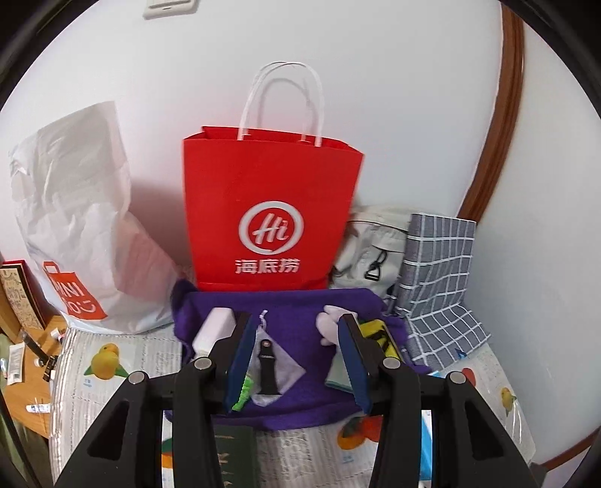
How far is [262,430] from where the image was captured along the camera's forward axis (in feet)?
0.735

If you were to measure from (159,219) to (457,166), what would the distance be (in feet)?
2.331

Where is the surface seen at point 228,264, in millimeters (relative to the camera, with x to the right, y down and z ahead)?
(-100, 5, 330)

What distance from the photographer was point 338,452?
22.3 centimetres

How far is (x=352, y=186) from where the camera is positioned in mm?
298

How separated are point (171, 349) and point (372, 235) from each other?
38.2cm

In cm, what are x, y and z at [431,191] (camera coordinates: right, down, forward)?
(34.5, -17.8, 50.2)

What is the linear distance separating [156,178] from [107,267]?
8.03 inches

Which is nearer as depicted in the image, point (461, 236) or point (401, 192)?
point (461, 236)

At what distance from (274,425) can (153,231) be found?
0.382m

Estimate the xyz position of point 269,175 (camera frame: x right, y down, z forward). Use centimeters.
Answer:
(-3.2, -10.1, 25.9)

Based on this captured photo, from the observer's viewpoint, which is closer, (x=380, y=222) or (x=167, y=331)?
(x=167, y=331)

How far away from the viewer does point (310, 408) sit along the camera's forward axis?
266 mm

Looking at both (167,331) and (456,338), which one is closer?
(167,331)

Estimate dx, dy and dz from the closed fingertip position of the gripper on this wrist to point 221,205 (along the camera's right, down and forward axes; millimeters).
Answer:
(-92, -102, 138)

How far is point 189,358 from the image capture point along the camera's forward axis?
10.14 inches

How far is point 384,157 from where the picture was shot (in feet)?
1.356

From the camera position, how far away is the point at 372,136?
14.86 inches

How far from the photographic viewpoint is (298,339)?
356 millimetres

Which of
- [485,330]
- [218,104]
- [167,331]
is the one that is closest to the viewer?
[218,104]

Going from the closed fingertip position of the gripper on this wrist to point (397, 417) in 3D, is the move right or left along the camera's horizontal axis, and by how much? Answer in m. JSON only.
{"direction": "right", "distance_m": 0.029}

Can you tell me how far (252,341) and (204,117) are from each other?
338mm

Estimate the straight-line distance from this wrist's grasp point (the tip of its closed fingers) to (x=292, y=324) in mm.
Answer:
256

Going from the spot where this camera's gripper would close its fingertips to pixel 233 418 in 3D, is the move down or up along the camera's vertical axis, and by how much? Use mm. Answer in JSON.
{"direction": "down", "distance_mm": 154}

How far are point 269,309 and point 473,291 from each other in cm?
63.5

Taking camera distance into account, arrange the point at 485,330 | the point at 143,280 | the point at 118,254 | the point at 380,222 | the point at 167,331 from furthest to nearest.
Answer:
the point at 485,330 → the point at 380,222 → the point at 167,331 → the point at 143,280 → the point at 118,254

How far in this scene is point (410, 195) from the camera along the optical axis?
493 mm
